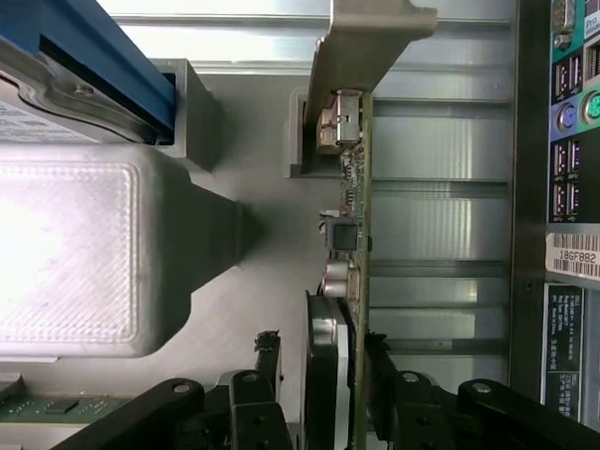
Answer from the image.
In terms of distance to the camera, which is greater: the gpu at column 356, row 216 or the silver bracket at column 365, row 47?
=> The gpu is farther.
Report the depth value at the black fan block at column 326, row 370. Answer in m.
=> It's roughly 0.114 meters from the lens.
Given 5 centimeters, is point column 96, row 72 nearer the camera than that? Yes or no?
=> no
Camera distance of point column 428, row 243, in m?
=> Around 0.197 meters.
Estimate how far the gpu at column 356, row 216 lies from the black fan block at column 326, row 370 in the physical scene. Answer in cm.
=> Estimated: 4.6 centimeters.
